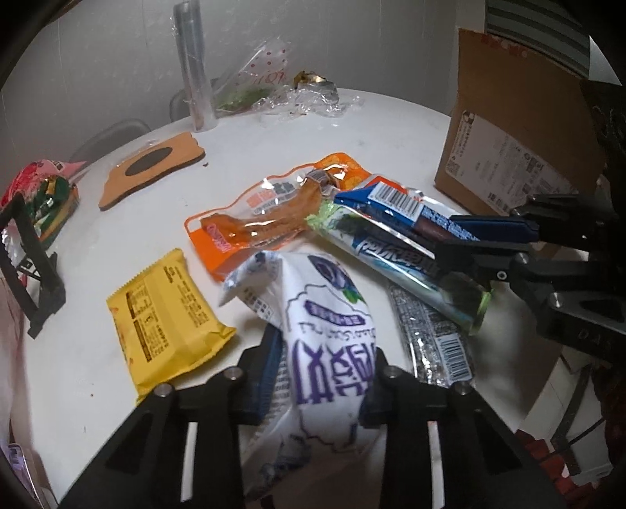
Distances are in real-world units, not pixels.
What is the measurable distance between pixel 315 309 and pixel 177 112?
992 mm

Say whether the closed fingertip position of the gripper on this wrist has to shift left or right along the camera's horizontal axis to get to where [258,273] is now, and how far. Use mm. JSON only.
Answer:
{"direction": "left", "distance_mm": 24}

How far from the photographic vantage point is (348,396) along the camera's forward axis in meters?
0.07

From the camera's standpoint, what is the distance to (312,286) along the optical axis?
0.315ft

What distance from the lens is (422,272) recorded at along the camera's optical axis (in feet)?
0.46

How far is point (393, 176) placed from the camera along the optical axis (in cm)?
25.5

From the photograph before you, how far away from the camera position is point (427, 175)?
25.9cm

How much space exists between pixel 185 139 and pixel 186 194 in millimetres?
209

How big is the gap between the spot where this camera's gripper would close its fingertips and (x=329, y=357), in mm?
51

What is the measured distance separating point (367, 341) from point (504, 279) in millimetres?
72

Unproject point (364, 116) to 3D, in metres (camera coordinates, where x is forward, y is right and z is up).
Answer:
(0.413, 0.108, 0.299)

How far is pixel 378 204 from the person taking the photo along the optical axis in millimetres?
130

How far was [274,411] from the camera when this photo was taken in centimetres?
7.5

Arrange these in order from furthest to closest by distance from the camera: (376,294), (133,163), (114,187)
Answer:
(133,163) > (114,187) > (376,294)

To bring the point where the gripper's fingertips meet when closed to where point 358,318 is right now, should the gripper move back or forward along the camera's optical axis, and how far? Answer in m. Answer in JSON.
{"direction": "back", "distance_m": 0.031}

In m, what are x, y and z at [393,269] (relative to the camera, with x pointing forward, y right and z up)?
(0.144, 0.051, -0.003)

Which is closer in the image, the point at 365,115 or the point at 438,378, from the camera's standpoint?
the point at 438,378

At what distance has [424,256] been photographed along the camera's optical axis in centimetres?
14.4

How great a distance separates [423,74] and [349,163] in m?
1.77

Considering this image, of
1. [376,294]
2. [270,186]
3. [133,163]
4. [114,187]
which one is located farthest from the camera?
[133,163]

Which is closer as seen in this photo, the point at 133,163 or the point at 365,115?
the point at 133,163

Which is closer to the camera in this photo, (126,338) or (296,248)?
(126,338)

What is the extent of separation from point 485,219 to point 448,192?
13.3 centimetres

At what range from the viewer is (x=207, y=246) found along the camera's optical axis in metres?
0.17

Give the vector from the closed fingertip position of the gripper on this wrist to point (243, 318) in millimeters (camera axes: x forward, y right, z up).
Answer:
(17, -43, 0)

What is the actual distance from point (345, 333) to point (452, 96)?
2.26 meters

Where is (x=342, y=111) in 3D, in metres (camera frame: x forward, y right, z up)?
(0.425, 0.064, 0.319)
